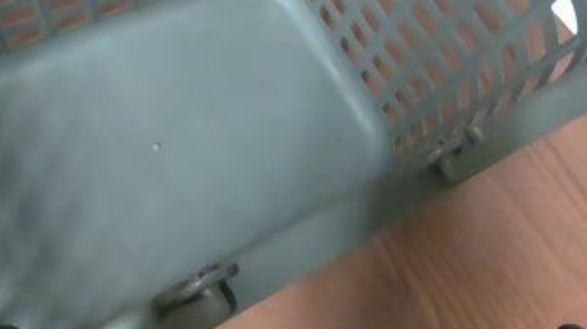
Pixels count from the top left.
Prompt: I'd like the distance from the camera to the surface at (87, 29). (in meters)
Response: ~0.45 m.

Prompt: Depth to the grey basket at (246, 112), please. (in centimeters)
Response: ~47 cm.

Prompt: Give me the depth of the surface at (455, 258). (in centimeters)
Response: ~49 cm.

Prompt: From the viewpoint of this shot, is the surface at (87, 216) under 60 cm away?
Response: Yes.

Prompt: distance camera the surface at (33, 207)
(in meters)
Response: ~0.41 m.

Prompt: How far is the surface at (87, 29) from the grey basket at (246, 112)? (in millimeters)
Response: ~149 mm.

